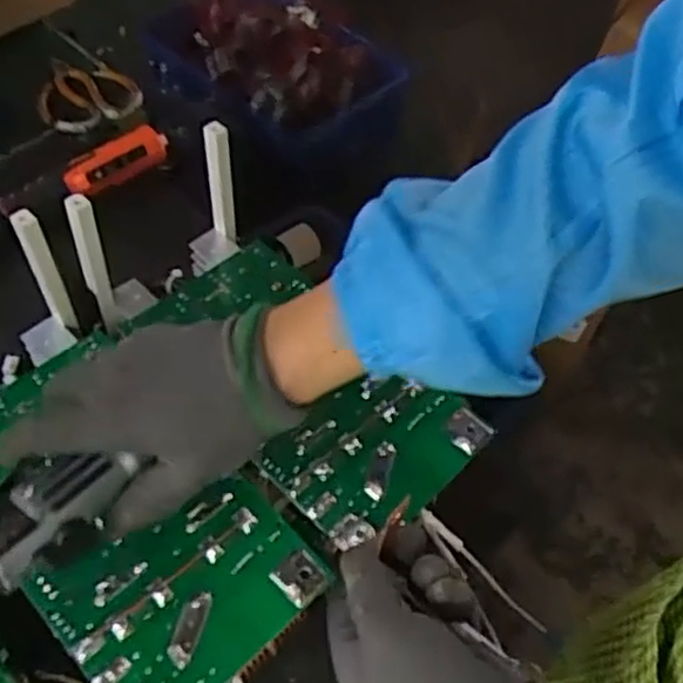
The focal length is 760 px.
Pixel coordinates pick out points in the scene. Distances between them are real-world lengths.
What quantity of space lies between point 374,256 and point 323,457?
0.535ft

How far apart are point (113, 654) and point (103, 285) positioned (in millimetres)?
233

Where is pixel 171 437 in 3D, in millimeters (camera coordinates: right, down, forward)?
(-84, 47, 381)

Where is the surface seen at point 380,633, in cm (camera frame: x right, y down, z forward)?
(1.9, 13.8, 36.6)

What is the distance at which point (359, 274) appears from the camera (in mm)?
343

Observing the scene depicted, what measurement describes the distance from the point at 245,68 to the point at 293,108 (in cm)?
15.2

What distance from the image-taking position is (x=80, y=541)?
0.38 meters

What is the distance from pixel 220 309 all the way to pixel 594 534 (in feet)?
3.36

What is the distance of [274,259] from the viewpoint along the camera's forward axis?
0.55m

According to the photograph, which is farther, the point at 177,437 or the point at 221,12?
the point at 221,12

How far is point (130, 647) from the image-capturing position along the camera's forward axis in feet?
1.29

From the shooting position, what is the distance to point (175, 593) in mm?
411

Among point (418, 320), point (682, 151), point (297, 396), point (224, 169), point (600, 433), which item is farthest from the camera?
point (600, 433)

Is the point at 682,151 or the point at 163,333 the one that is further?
the point at 163,333

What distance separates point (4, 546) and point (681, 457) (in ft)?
5.65

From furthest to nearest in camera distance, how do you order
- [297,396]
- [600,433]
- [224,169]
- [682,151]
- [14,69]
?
[600,433], [14,69], [224,169], [297,396], [682,151]

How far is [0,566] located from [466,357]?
0.755 feet

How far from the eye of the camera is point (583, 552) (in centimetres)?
134.7

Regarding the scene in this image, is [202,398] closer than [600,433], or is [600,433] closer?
[202,398]

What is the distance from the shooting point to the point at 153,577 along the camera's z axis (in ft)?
1.36

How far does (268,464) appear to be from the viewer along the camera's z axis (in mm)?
457

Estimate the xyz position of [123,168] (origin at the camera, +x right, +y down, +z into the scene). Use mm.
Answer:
(-212, -169, 743)

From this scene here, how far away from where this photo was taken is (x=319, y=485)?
452mm
